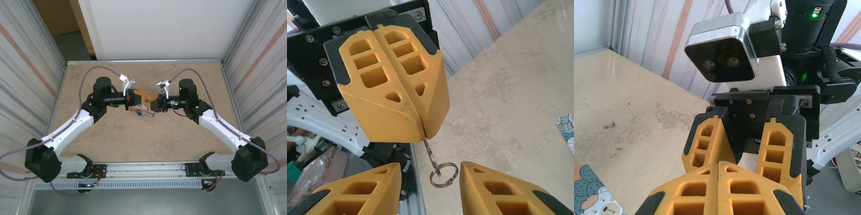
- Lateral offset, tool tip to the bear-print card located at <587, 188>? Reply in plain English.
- The TCP must translate sideways to align with the bear-print card located at <587, 188>, by 191 mm left.
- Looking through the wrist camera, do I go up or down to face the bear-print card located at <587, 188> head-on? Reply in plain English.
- Seen from the hand camera, aiming at the bear-print card located at <587, 188> calls for a shift down.
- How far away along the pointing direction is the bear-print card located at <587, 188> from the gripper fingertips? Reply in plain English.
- The along-axis distance from the fingertips to the bear-print card located at <587, 188> works out to 106 mm.
